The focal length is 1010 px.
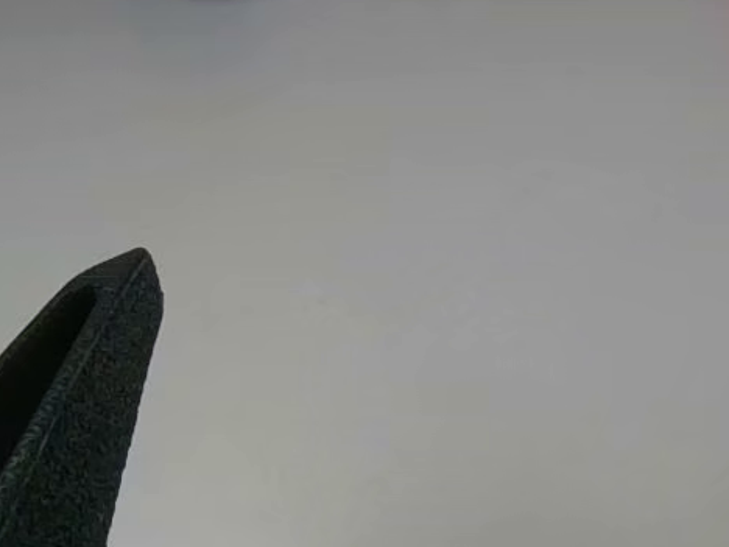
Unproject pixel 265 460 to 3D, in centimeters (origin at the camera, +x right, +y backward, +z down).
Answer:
(-2.6, -27.7, 5.1)

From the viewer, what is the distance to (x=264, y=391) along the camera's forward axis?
0.981ft

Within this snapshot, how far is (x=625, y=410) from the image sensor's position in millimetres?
280

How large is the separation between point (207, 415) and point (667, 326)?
14.1 cm

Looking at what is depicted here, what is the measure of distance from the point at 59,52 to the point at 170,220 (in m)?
0.16

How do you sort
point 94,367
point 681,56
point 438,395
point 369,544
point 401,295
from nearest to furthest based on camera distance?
1. point 94,367
2. point 369,544
3. point 438,395
4. point 401,295
5. point 681,56

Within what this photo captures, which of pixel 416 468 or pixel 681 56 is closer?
pixel 416 468

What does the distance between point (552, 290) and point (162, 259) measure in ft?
0.43

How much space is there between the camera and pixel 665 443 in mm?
268

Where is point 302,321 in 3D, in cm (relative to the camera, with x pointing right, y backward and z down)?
(-1.8, -32.2, 1.5)

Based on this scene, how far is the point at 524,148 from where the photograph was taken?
392 mm

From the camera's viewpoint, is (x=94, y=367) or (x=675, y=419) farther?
(x=675, y=419)

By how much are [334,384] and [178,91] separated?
19.9cm

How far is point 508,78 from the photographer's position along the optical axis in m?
0.44

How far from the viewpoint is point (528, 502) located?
0.842ft

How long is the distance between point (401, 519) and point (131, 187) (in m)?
0.19

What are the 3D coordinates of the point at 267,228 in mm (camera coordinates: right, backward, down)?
(-33, -363, -16)

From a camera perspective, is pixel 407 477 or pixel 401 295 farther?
pixel 401 295

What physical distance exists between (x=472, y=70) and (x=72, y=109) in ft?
0.56

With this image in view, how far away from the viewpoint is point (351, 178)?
1.262ft

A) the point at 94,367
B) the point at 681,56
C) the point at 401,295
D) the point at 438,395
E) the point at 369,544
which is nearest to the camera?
the point at 94,367

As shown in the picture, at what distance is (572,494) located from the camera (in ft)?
0.84

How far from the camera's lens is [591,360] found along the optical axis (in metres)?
0.30
